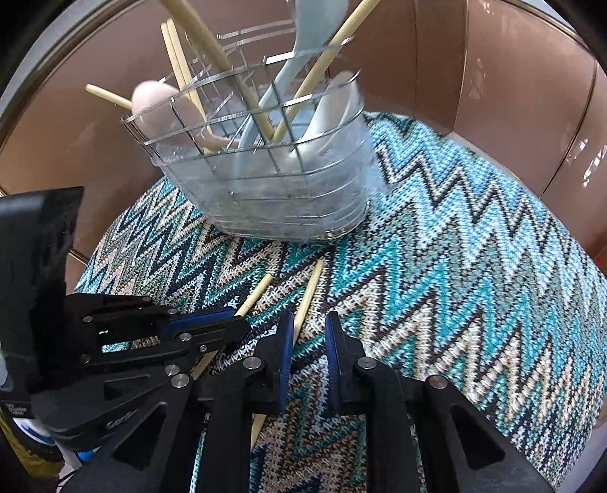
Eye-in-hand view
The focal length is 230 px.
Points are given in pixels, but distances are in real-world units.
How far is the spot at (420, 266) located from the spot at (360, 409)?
approximately 4.4 in

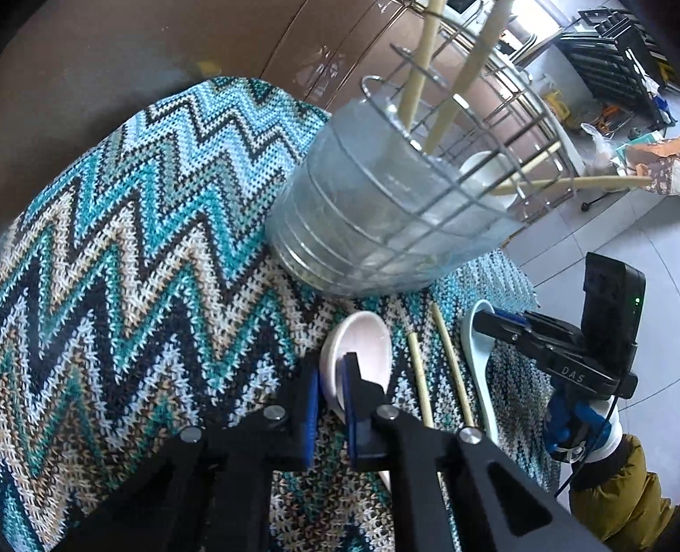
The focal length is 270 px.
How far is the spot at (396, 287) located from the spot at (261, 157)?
approximately 5.1 in

